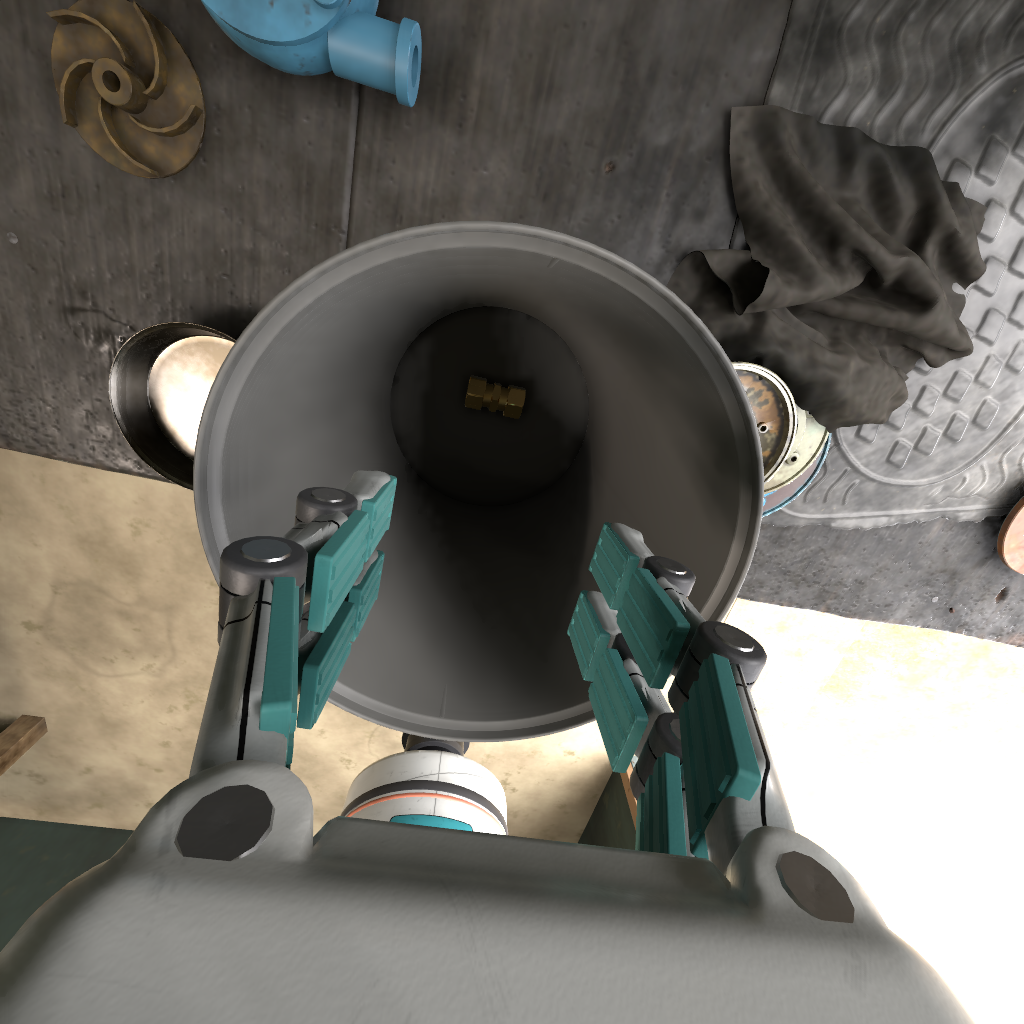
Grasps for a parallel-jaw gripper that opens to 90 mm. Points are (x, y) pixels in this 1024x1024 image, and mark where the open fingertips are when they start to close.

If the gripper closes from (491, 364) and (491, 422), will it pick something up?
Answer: No

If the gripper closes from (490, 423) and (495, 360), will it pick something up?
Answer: No

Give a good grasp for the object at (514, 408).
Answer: [[462, 384], [527, 402]]

